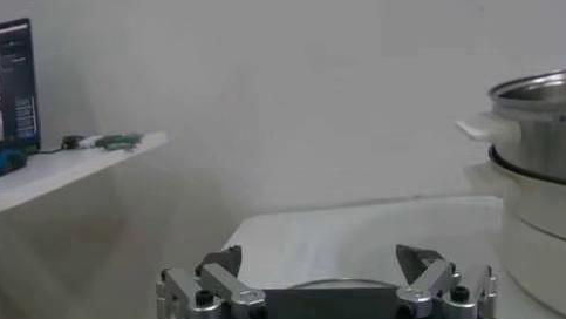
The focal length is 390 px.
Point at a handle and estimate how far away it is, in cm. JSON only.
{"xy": [485, 127], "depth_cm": 38.7}
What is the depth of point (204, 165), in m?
0.811
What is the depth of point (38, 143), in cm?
70.5
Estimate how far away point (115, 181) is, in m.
0.862
